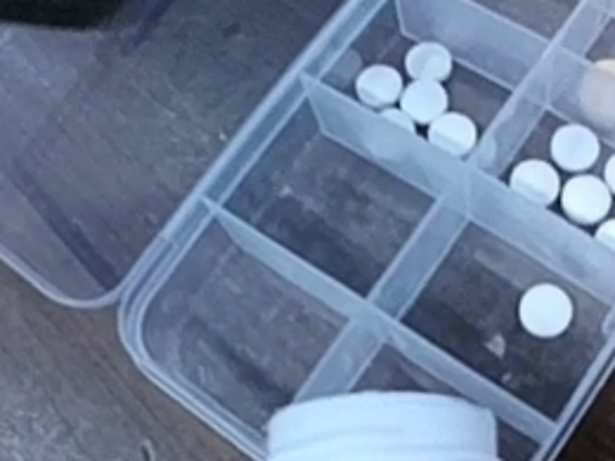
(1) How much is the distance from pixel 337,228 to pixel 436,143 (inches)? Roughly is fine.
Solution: 1 inch.
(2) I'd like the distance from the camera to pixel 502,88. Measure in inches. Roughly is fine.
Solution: 5 inches.
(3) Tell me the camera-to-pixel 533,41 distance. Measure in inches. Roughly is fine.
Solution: 5 inches.
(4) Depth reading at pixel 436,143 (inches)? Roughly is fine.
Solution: 5 inches.
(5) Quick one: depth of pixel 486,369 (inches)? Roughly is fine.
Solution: 5 inches.
